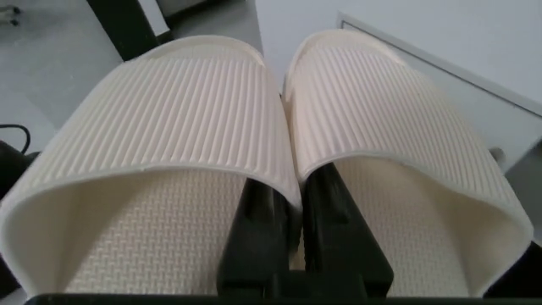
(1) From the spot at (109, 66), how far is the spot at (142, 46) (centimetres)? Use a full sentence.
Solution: A straight line from the spot at (109, 66) to the spot at (142, 46) would be 23.7cm long.
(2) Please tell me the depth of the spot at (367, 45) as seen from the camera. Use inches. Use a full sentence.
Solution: The spot at (367, 45) is at a depth of 5.6in.
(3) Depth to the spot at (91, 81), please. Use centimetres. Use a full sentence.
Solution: The z-distance from the camera to the spot at (91, 81) is 164.1cm.
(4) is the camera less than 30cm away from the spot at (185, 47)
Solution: Yes
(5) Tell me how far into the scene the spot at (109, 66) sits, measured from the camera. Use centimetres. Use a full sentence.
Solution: From the viewpoint of this photo, the spot at (109, 66) is 170.3cm away.
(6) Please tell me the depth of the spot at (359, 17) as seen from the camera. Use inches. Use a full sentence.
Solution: Seen from the camera, the spot at (359, 17) lies at a depth of 11.4in.
